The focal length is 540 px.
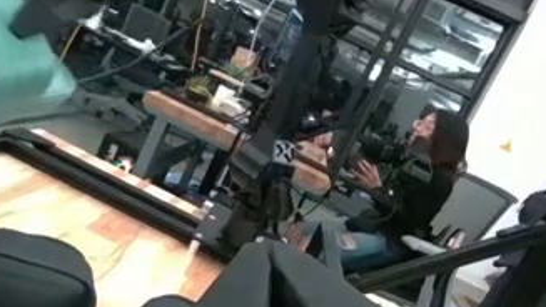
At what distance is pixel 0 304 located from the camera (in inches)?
11.88

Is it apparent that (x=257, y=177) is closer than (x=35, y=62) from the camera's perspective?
No

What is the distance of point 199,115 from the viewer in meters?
2.19

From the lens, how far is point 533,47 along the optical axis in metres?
4.36

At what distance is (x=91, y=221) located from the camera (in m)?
0.68

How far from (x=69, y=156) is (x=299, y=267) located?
83.4cm

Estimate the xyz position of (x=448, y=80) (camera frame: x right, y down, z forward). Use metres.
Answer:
(1.426, -0.594, 4.619)

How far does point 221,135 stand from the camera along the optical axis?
2.13 m

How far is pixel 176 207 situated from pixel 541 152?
403.2 cm

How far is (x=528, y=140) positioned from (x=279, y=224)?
4053mm

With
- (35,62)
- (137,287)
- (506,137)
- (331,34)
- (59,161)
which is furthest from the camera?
(506,137)

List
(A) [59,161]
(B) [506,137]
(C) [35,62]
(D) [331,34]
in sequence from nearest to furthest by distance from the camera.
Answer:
(C) [35,62] → (D) [331,34] → (A) [59,161] → (B) [506,137]

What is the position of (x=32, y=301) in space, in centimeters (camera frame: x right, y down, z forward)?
(-14.4, 8.9, 30.9)

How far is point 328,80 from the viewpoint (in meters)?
0.73

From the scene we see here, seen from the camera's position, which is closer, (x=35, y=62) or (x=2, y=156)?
(x=35, y=62)

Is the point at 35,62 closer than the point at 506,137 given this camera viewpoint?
Yes

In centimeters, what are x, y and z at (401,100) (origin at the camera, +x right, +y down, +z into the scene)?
(107.1, -44.1, 471.4)

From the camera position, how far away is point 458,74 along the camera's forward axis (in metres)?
4.60

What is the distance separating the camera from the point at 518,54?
4402mm

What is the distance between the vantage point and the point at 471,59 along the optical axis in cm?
457.6

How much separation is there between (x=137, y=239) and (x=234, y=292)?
651mm

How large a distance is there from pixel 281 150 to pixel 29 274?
0.44 metres

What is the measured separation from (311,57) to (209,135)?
1.47m
